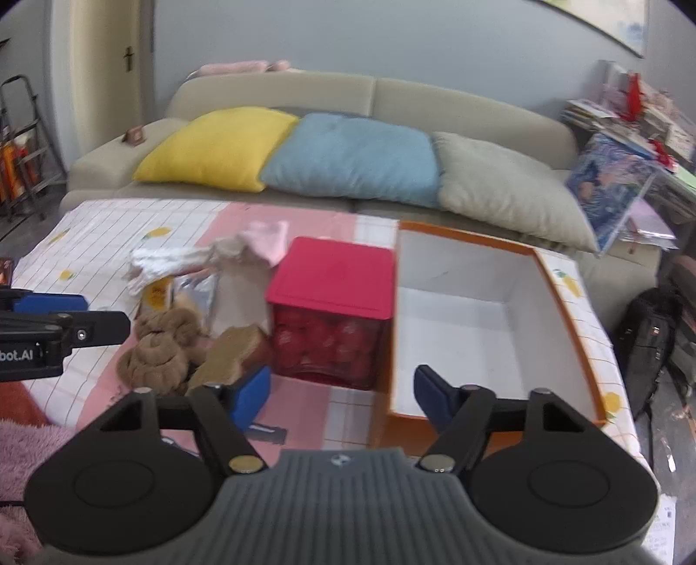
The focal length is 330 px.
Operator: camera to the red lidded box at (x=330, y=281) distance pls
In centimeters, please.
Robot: Approximately 32.2 centimeters.
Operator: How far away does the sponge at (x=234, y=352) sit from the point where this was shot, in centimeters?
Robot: Roughly 31.7 centimeters.
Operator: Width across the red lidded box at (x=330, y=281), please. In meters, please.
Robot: I'd put it at 0.110 meters.
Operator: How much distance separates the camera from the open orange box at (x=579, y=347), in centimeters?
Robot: Estimated at 28.1 centimeters.
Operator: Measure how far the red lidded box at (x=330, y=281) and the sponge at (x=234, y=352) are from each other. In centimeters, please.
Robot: Just about 12.1 centimeters.
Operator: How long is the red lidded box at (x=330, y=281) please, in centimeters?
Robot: I'd put the red lidded box at (x=330, y=281) at 16.2 centimeters.
